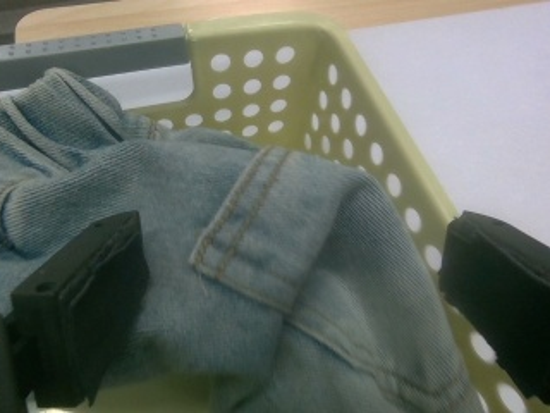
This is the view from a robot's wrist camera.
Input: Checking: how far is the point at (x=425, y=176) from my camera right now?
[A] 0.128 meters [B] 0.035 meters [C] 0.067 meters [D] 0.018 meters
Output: [A]
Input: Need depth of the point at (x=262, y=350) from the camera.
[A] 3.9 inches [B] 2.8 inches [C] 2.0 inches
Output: [A]
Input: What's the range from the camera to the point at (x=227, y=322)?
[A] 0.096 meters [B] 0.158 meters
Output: [A]
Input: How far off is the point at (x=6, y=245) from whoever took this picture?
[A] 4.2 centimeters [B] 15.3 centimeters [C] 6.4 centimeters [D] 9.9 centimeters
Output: [D]
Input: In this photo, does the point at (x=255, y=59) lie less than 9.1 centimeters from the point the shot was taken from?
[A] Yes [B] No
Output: [B]
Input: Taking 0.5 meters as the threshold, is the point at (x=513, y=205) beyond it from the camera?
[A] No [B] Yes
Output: [A]
